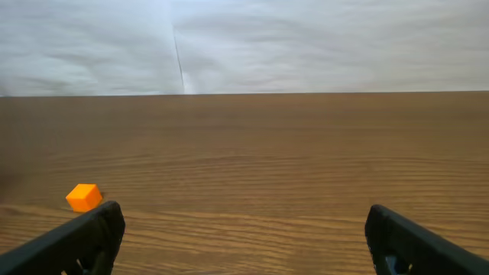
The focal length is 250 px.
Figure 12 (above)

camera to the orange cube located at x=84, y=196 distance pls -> 12.7 inches
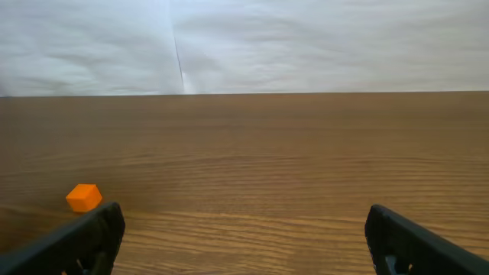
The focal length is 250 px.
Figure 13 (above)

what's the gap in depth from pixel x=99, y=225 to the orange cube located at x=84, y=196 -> 9.4 inches
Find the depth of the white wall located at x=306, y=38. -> 21.7 inches
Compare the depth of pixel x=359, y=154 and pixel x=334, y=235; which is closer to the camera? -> pixel x=334, y=235
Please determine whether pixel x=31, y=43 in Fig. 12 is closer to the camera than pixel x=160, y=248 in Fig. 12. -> nope
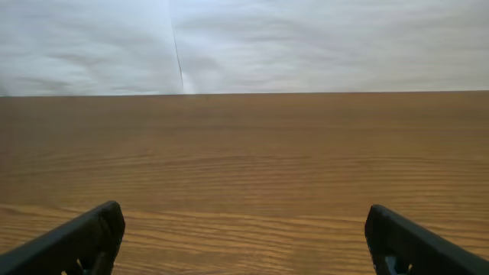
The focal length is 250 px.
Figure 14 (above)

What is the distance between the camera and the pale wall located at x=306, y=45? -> 22.1 inches
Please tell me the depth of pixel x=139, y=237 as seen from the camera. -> 11.6 inches
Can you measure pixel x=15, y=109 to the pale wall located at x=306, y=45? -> 29.0 inches
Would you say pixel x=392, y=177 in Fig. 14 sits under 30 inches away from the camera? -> yep
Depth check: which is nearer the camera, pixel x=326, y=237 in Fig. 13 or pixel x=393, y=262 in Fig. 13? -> pixel x=393, y=262 in Fig. 13
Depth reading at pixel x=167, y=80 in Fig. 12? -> 25.3 inches
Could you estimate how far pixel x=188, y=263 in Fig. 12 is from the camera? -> 10.3 inches
